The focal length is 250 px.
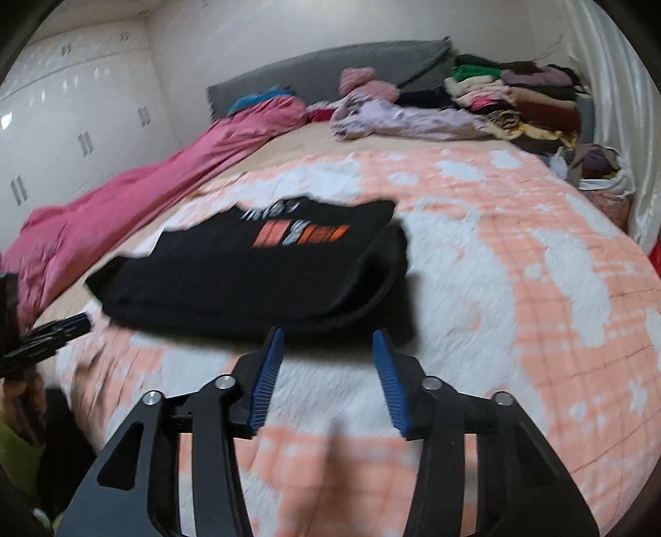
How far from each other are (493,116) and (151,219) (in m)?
1.735

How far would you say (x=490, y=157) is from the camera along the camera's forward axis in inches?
19.17

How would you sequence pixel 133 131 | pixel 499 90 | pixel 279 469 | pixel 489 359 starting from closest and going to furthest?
pixel 279 469
pixel 489 359
pixel 499 90
pixel 133 131

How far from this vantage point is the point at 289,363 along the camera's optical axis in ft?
0.624

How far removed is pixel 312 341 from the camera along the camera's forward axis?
20.1 centimetres

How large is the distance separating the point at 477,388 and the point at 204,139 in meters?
1.169

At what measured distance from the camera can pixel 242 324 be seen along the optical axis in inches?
7.54

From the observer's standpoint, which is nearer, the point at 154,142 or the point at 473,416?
the point at 473,416

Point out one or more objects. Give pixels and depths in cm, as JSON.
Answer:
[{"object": "peach-and-white blanket", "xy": [537, 314], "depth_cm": 16.1}, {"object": "black garment", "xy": [256, 273], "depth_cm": 21.3}, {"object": "orange-and-white blanket", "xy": [517, 310], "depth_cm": 17.0}]

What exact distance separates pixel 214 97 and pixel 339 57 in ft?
3.984

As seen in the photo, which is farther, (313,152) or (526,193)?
(313,152)

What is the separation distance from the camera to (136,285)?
0.255 m

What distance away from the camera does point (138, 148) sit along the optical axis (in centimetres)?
182.0

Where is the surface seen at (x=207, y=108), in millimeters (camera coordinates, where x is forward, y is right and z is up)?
(2014, -1267, 1707)

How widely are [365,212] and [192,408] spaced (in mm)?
283

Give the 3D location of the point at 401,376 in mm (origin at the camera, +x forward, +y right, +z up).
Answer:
(82, 26, -37)

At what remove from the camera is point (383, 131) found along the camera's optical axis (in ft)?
2.553

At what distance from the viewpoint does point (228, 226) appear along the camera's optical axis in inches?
14.76
